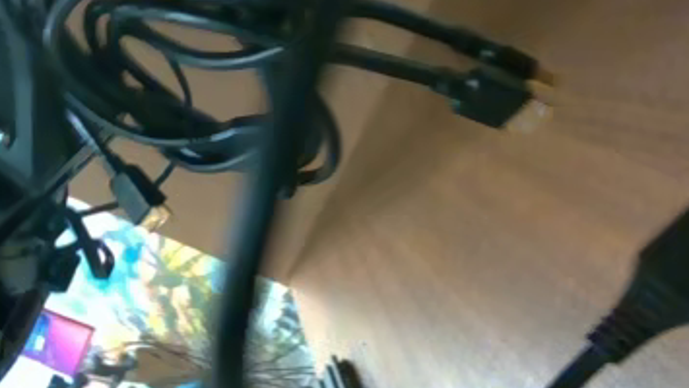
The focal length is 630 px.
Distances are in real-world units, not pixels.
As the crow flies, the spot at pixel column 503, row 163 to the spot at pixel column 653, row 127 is 16.0 cm.
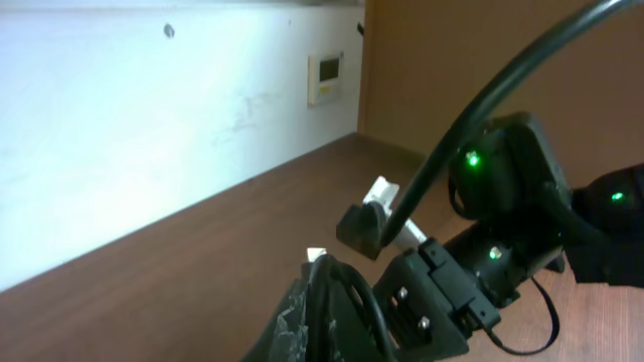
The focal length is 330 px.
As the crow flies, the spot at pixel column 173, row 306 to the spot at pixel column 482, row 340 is 43.0 cm.
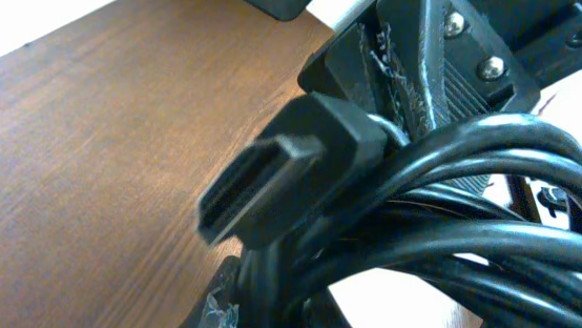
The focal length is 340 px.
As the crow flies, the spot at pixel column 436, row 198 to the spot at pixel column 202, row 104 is 42.7 cm.
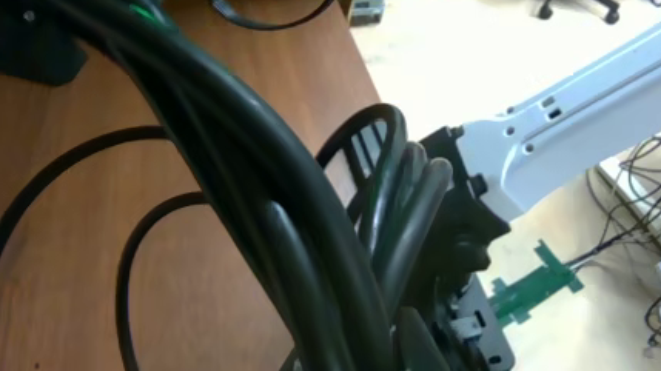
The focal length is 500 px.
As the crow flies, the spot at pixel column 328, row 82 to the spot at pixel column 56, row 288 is 37.4 cm.
